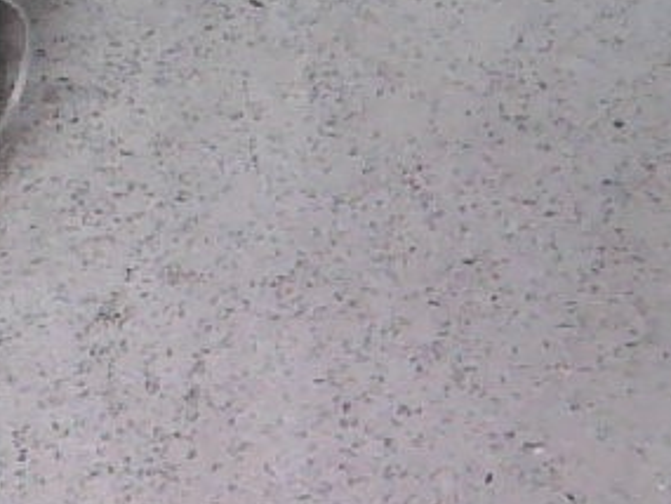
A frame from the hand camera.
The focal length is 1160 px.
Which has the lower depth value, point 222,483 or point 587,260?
point 222,483

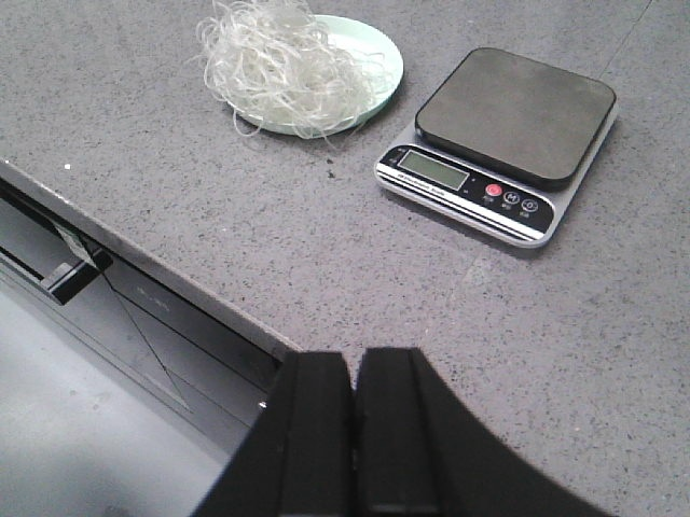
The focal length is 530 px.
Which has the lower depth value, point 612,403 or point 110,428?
point 612,403

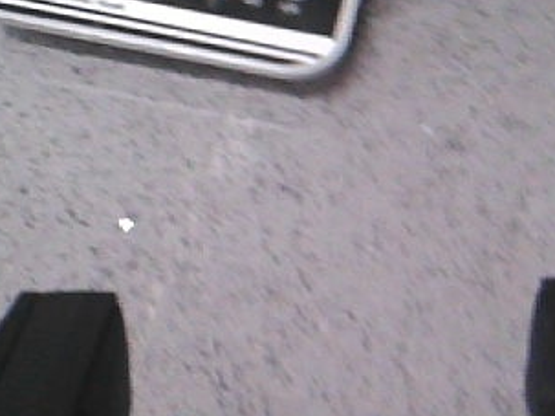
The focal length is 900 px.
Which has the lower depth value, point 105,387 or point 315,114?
point 105,387

